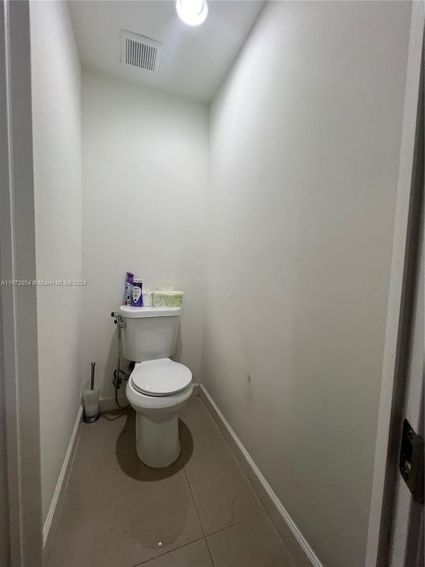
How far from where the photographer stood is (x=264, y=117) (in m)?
1.07

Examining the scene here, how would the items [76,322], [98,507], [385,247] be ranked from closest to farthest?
[385,247] < [98,507] < [76,322]

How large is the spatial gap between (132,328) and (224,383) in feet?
2.40

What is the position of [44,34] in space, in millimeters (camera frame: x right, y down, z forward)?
(-598, -885, 778)

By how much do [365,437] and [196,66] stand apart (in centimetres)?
208

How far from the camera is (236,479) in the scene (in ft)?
3.79

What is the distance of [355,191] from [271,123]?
2.03ft

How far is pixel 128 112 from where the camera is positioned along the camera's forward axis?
1562 millimetres

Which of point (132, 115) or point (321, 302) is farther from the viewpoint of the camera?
point (132, 115)

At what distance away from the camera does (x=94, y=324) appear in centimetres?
160

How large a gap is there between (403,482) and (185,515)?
1.08 meters

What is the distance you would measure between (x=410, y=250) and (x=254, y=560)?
124 cm

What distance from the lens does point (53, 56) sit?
0.88 metres

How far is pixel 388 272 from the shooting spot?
0.57 m

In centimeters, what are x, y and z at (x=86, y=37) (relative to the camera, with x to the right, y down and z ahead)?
(-72, -141, 125)

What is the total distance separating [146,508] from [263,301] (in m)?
1.10

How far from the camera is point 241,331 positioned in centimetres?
127

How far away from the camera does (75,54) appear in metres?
1.28

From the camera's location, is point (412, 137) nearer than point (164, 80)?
Yes

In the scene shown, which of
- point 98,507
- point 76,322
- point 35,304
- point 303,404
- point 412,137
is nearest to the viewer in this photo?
point 412,137

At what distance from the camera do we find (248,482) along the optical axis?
44.8 inches

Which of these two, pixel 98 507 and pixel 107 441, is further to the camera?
pixel 107 441

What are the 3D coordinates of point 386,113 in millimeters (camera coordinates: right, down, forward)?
(456, -446, 573)
